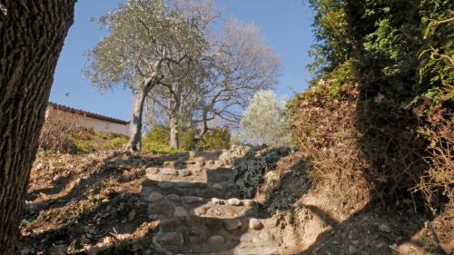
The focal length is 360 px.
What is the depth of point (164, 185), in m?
6.383
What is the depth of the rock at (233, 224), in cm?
509.0
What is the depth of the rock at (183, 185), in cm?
664.1
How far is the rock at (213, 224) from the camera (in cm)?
507.4
